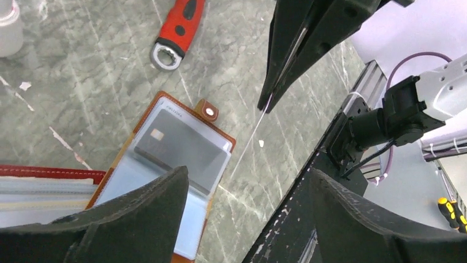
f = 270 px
> L/R offset to the red holder at (43, 173) from the tips? (Unit: mm)
156 millimetres left
> L/R offset to the red-handled wrench at (178, 27) from the tips? (Unit: mm)
90 millimetres left
> How far forward, along the gripper's axis, is the red holder at (43, 173) from the tips of the jaws? (Unit: mm)
23 millimetres
> Along the gripper's axis, how far is the red-handled wrench at (178, 27) ahead of the jaws? (Unit: mm)
212 millimetres
